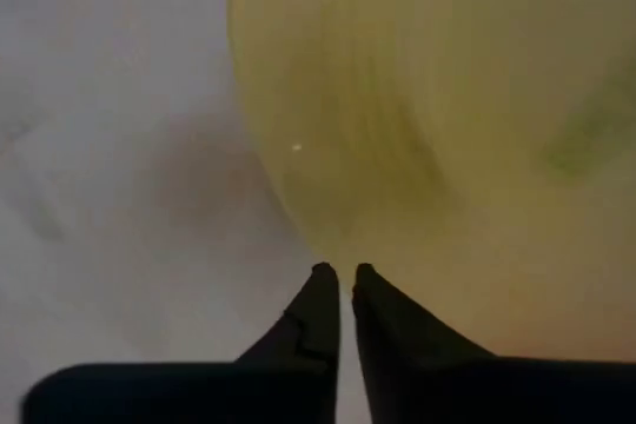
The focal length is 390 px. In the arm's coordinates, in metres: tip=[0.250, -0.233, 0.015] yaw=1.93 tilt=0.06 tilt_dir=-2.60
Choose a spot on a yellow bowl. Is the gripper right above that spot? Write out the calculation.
Yellow bowl: at (462, 124)
Spot straight below the gripper: (339, 264)
Gap right in the picture ≈ 0.031 m
Gap up in the picture ≈ 0.043 m
Picture right, in the arm's axes = (cos(yaw), sin(yaw)) = (cos(1.93), sin(1.93)) = (-0.352, 0.936)
Picture up, in the arm's axes = (-sin(yaw), cos(yaw)) = (-0.936, -0.352)
Move = gap right × picture right + gap up × picture up = 0.031 × (-0.352, 0.936) + 0.043 × (-0.936, -0.352) = (-0.051, 0.014) m
Goal = tip + move = (0.250, -0.233) + (-0.051, 0.014) = (0.199, -0.219) m
Distance to move = √((-0.051)² + 0.014²) = 0.053 m
Lined up (within 0.02 m)? 0.053 ≥ 0.02, so no
